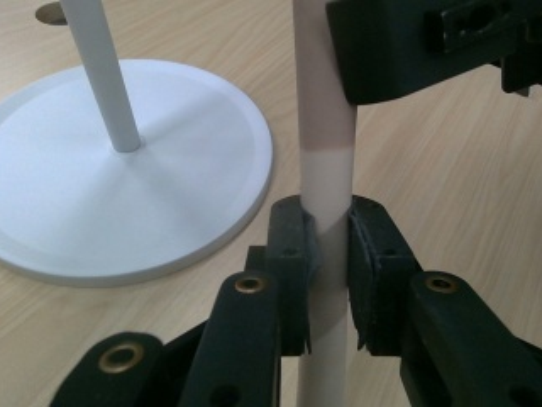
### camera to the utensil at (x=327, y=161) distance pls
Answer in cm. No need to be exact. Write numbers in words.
Eight centimetres.

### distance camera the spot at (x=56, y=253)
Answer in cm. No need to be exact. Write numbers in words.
Twenty-two centimetres.

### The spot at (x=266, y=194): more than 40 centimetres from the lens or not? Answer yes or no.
No.

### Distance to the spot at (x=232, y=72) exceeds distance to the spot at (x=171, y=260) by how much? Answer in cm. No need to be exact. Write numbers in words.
Thirteen centimetres.

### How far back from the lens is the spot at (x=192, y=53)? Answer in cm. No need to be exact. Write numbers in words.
Thirty-six centimetres.

